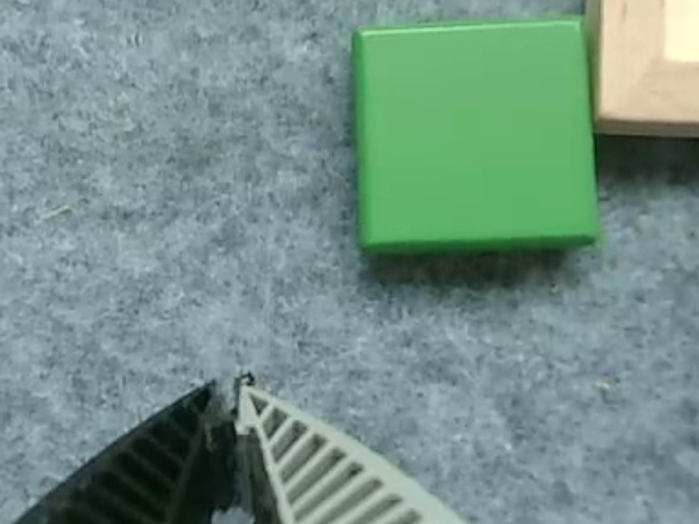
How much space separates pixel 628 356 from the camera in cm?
13.4

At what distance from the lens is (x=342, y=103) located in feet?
0.45

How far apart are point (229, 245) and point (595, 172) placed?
0.06 meters

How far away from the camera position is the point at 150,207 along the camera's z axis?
135mm

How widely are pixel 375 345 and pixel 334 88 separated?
0.141ft

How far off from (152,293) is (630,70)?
0.268ft

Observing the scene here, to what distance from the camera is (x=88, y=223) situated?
0.14 metres

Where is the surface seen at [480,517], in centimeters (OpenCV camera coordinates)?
(2.1, 4.0, 13.2)

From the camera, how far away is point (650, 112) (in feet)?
0.42

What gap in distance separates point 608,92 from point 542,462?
0.06 metres

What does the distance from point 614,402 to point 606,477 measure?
0.038 ft

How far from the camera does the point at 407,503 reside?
0.10 metres

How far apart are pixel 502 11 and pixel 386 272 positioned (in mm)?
47

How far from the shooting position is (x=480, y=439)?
0.13 metres

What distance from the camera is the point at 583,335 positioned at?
13.4cm

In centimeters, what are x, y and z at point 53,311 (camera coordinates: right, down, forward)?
(-4.9, 0.8, 13.3)

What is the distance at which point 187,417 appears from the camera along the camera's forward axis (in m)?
0.12

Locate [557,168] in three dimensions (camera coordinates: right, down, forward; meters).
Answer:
(0.031, -0.014, 0.127)
